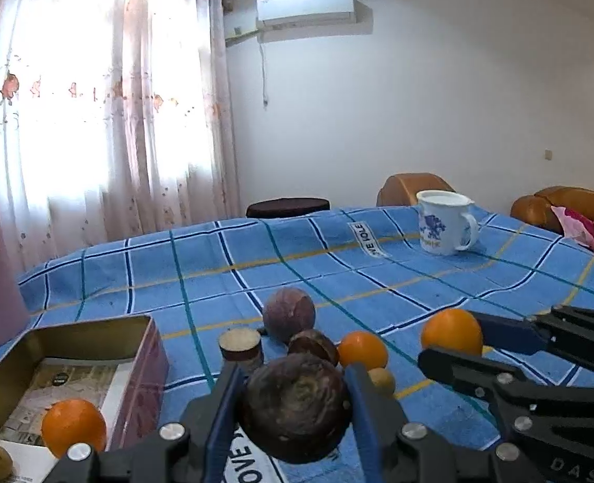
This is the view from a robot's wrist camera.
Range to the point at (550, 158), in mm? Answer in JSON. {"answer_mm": 2206}
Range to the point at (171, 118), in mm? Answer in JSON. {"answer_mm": 1776}
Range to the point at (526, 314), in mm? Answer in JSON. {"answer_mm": 280}
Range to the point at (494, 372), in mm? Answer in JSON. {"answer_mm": 112}
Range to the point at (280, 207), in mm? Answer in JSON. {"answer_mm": 2252}
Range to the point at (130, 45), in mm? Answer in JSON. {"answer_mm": 1239}
